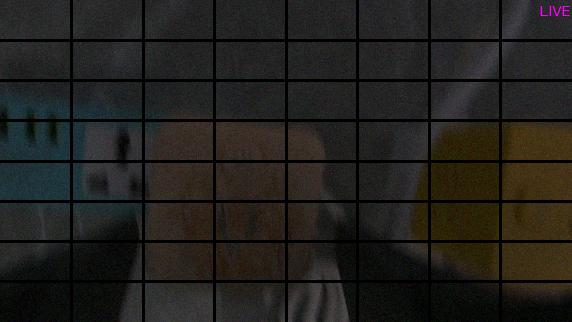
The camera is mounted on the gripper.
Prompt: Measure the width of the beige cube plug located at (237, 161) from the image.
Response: 2.1 in wide.

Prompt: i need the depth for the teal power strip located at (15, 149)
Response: About 6.5 in from the camera.

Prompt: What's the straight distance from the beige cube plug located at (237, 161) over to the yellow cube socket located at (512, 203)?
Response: I get 3.9 in.

